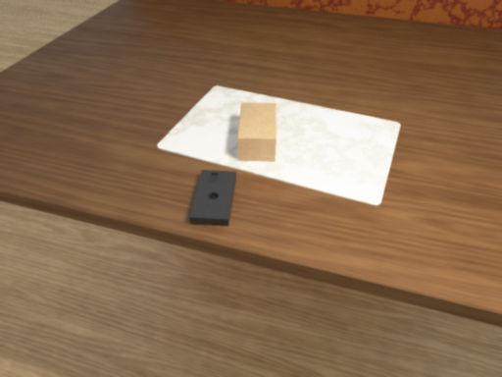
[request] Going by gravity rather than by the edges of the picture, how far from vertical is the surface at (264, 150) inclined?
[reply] approximately 0 degrees
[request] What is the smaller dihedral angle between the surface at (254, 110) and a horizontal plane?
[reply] approximately 0 degrees
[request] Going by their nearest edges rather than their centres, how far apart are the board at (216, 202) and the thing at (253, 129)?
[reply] approximately 3.7 centimetres
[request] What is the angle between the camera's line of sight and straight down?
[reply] approximately 48 degrees
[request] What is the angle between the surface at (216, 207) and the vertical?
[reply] approximately 90 degrees
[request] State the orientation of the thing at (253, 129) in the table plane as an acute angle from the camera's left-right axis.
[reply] approximately 88 degrees
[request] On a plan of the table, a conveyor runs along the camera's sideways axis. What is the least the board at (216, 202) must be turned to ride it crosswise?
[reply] approximately 5 degrees
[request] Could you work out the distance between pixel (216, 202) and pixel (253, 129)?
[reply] approximately 14.0 centimetres
